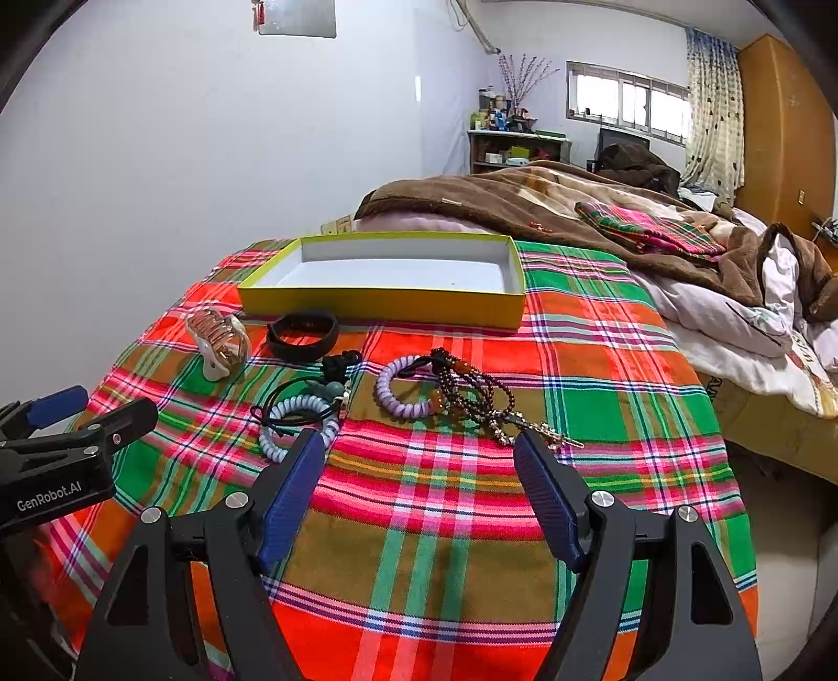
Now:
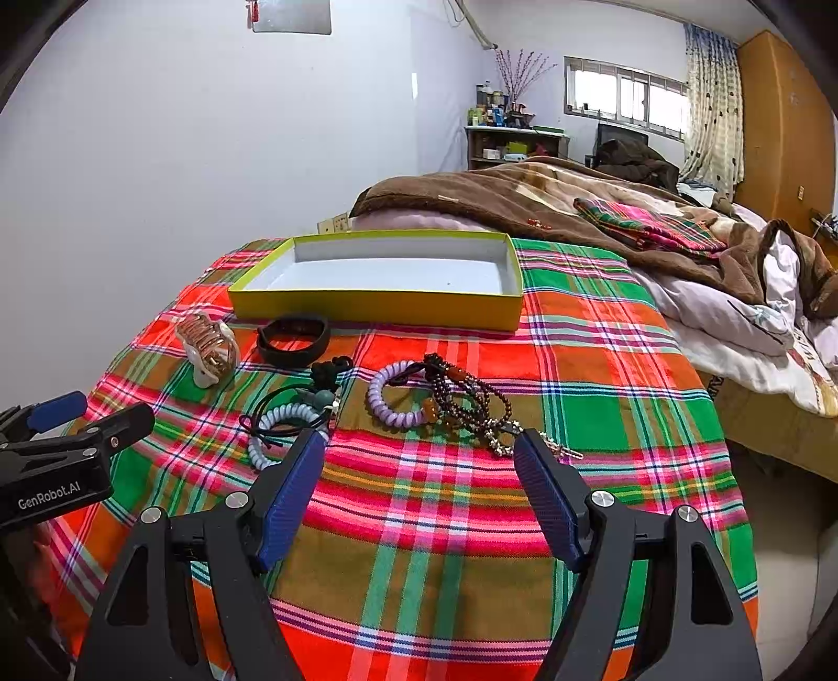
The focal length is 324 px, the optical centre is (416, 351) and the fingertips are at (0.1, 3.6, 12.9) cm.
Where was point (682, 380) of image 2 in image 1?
[680, 376]
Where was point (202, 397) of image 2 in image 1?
[212, 390]
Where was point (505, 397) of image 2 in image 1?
[509, 389]
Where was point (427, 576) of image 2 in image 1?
[435, 559]
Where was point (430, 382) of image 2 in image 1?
[437, 375]
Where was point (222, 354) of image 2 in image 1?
[232, 348]
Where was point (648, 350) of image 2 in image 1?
[646, 347]
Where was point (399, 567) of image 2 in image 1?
[407, 550]
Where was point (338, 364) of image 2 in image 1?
[347, 357]
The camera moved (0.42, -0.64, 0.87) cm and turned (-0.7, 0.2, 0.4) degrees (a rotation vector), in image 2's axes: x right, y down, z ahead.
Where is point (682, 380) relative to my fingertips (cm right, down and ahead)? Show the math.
In image 1: (680, 376)
Lens distortion: too large to triangulate
Depth by eye ≈ 19.4 cm
Right of the camera ≈ 21.5 cm
Down from the camera ≈ 2.3 cm
Offset = (right, down, depth) - fingertips = (21.5, 2.3, 19.4) - (0.1, 3.6, 12.9) = (21.4, -1.3, 6.5) cm
Would the fingertips close on that exact spot? no
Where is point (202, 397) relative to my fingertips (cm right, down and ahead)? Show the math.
In image 1: (212, 390)
Lens distortion: too large to triangulate
Depth by eye ≈ 21.4 cm
Right of the camera ≈ -16.9 cm
Down from the camera ≈ 3.6 cm
Offset = (right, down, depth) - fingertips = (-16.9, 3.6, 21.4) - (0.1, 3.6, 12.9) = (-17.0, 0.0, 8.5) cm
Would the fingertips close on that exact spot? no
